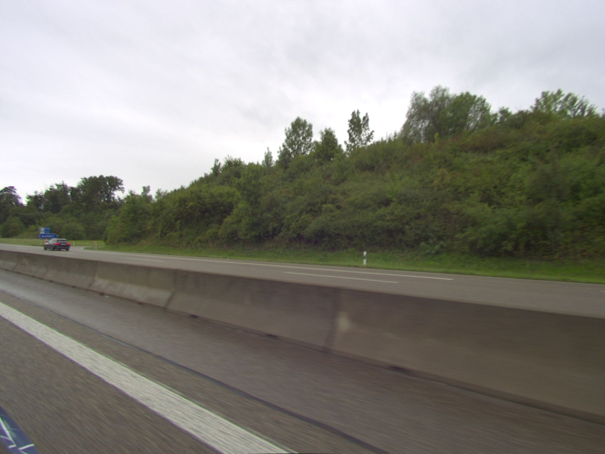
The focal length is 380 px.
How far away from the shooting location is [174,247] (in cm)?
4941

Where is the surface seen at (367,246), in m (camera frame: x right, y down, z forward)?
(5.20, 1.54, 30.26)

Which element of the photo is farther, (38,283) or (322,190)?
(322,190)

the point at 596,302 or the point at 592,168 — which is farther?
the point at 592,168

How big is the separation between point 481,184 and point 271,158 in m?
46.2

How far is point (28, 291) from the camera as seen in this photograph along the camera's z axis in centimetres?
995

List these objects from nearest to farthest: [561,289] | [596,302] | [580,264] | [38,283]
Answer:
[596,302], [38,283], [561,289], [580,264]

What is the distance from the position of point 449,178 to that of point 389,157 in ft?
63.0

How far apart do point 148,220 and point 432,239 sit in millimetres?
50454

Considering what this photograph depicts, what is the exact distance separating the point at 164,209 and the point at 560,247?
49.8m

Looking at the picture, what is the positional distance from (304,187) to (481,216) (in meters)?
18.8

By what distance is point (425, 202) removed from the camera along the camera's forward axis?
95.7 ft

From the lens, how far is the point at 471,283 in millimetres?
15768

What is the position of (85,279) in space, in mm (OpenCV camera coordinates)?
(-5957, 1409, 10251)

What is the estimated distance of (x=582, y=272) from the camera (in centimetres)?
1976

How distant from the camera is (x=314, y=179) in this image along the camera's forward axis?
39809mm

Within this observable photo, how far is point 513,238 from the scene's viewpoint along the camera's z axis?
22528 millimetres

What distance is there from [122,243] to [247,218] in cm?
3075

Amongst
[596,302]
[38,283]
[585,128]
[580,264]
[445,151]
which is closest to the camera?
[596,302]

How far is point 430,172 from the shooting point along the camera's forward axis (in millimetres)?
35201

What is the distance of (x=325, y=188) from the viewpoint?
36348 millimetres

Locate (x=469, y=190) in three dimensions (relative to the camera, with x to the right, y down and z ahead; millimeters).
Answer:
(13197, -2841, 30156)

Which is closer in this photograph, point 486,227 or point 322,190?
point 486,227
